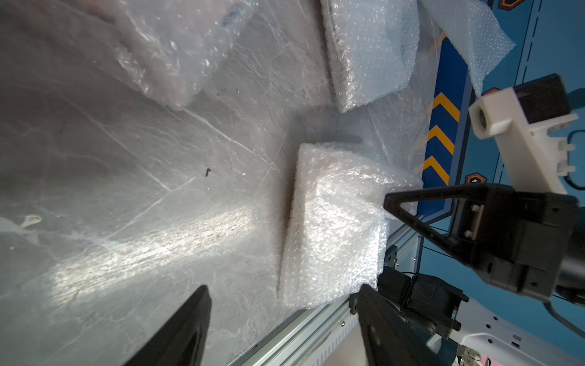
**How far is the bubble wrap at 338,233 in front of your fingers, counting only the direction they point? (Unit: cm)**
11.7 centimeters forward.

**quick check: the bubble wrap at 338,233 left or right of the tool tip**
The answer is right.

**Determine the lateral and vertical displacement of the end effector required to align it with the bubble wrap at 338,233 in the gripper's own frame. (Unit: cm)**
Go 5.8 centimeters right and 6.5 centimeters down.

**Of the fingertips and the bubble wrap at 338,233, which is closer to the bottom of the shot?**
The fingertips are nearer the bottom of the shot than the bubble wrap at 338,233.

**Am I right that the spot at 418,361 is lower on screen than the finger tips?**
Yes.

